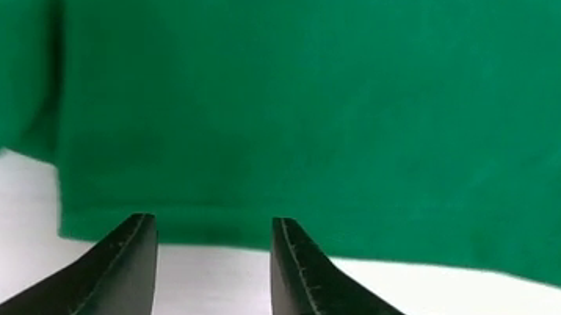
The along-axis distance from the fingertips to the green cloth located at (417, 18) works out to 5.4 centimetres.
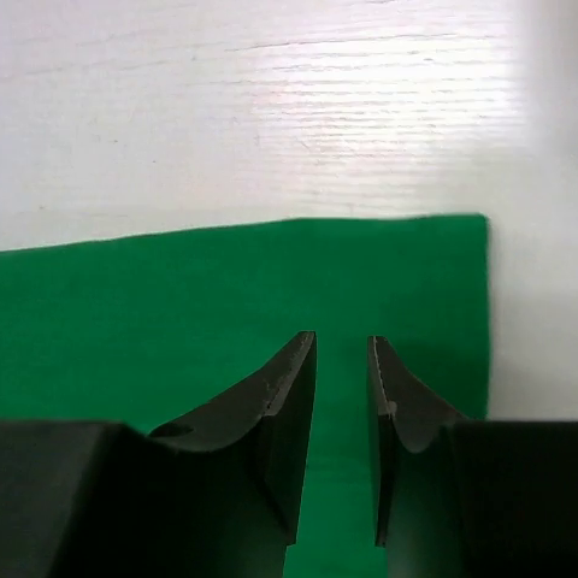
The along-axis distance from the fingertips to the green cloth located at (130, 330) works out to 5.4 centimetres.
